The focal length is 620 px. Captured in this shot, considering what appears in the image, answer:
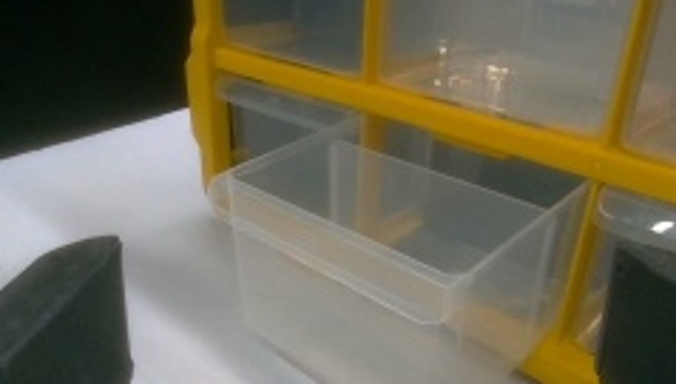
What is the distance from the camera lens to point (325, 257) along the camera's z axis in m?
0.216

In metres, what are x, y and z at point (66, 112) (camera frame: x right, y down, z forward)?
(-0.254, -0.074, 0.568)

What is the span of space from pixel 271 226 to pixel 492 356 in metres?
0.100

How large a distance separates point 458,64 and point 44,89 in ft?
1.351

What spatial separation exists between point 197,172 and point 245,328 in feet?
0.703

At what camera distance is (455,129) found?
28.2 cm

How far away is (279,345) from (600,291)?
0.145 m

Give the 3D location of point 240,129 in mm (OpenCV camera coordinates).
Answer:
(-66, -41, 410)

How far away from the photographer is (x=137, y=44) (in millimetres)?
602

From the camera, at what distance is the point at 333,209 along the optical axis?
0.317m

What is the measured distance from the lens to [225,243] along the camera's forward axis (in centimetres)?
40.9

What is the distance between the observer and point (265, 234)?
23.7cm

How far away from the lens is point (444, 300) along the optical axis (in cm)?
18.7

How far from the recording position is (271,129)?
1.251 feet

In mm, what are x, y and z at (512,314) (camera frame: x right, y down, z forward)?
(66, 47, 238)

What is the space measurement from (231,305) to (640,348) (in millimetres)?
278

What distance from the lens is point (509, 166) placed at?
0.908 feet

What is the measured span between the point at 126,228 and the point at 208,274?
8.8cm

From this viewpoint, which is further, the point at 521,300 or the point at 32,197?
the point at 32,197

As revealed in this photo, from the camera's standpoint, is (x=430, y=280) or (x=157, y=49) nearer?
(x=430, y=280)

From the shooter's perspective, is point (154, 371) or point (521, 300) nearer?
point (521, 300)

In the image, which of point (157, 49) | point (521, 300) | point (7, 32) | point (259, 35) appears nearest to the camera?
point (521, 300)

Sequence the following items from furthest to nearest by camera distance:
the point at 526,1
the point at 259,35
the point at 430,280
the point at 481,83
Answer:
the point at 259,35, the point at 481,83, the point at 526,1, the point at 430,280
